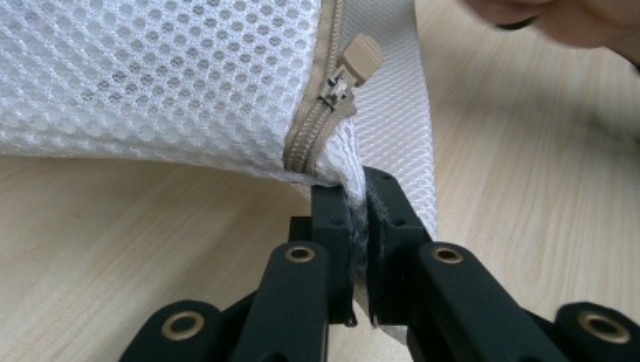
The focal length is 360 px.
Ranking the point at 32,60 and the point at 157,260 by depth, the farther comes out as the point at 157,260.
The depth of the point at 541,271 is 18 cm.
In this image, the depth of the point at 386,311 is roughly 8 cm.
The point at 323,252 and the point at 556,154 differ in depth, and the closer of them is the point at 323,252.
